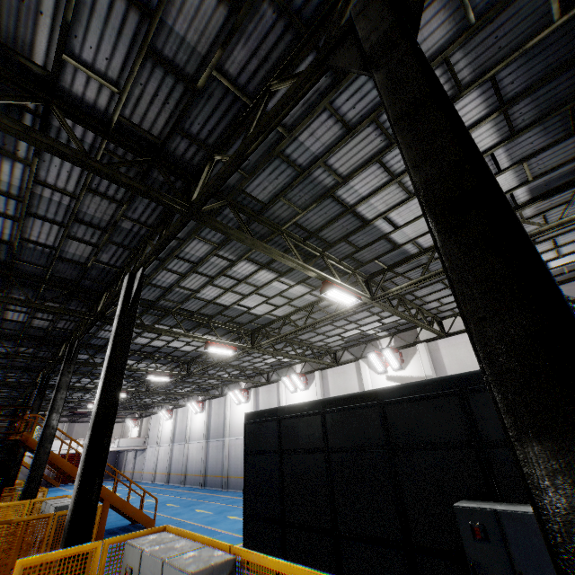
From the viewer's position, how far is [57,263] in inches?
384

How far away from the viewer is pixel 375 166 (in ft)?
23.0

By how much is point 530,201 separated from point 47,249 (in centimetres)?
1464

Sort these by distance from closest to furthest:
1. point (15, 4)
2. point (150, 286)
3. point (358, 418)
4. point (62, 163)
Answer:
1. point (15, 4)
2. point (62, 163)
3. point (358, 418)
4. point (150, 286)

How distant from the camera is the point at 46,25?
172 inches

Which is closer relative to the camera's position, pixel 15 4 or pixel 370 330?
pixel 15 4

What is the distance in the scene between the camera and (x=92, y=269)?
33.3 ft

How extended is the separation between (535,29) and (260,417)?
12017 millimetres

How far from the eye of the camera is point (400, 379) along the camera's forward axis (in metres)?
17.1

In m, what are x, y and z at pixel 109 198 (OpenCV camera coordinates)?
(-4.53, -2.27, 7.31)

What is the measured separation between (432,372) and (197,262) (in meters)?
13.6

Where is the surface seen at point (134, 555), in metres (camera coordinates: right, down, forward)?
(-2.21, 3.87, 4.15)

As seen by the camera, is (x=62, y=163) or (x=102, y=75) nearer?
(x=102, y=75)

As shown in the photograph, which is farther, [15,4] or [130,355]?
[130,355]

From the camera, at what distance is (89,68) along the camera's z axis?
489 cm

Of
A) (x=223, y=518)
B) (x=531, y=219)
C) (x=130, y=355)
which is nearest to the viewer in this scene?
(x=531, y=219)

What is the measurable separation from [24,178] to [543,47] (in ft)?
35.6

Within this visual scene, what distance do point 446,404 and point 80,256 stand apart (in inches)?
450

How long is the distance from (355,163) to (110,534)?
19.5 metres

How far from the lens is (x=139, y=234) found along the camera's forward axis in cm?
866

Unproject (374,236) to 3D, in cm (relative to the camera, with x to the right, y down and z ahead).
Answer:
(285, -167, 945)

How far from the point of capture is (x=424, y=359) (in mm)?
16203

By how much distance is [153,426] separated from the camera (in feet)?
131
